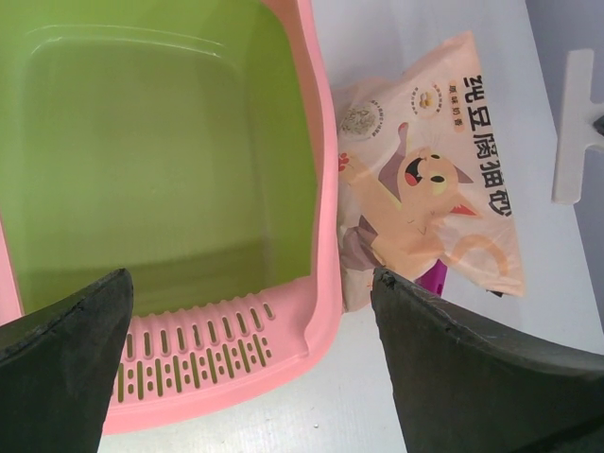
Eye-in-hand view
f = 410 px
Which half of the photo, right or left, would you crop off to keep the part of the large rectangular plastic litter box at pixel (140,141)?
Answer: Right.
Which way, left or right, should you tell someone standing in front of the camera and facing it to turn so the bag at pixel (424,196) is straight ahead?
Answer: Left.
